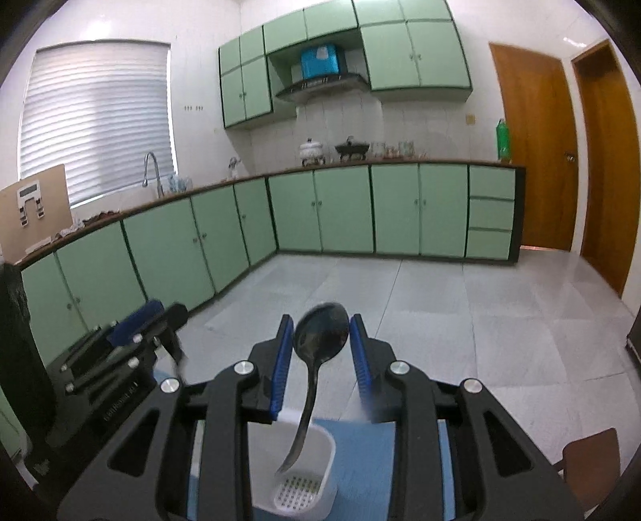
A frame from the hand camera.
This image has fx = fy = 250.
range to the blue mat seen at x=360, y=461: 7.8 in
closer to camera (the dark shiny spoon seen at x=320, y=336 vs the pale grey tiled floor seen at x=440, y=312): the dark shiny spoon
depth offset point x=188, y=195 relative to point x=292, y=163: -44.2 in
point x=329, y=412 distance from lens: 29.9 in
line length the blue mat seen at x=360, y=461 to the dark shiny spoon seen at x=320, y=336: 7.8 in
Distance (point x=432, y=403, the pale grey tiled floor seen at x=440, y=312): 51.5 in
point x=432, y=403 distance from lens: 2.5 in
